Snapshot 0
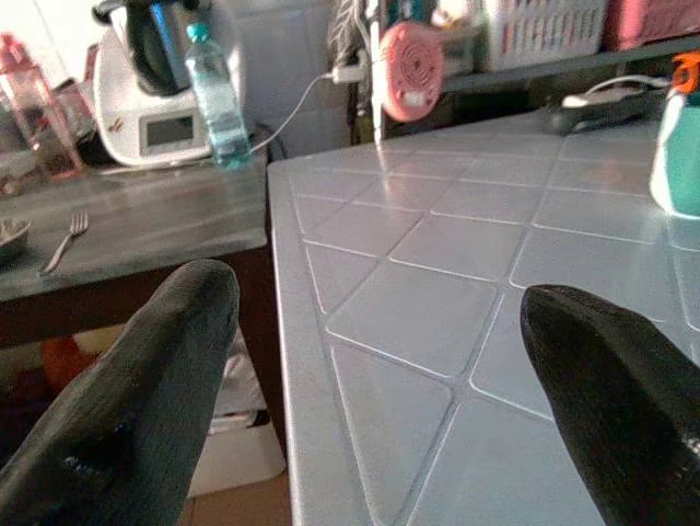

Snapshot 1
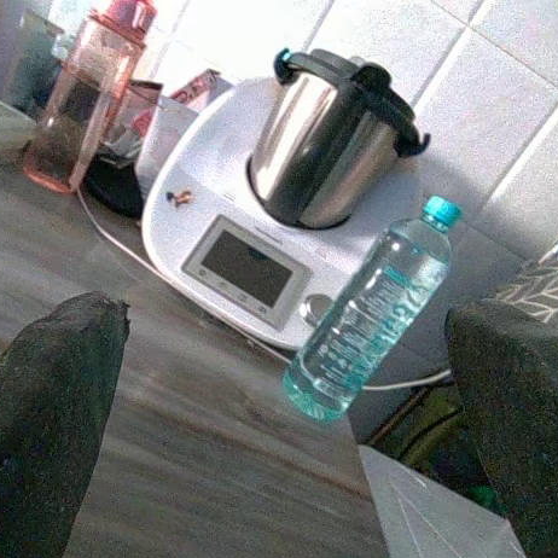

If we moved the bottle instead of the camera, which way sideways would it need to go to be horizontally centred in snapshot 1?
left
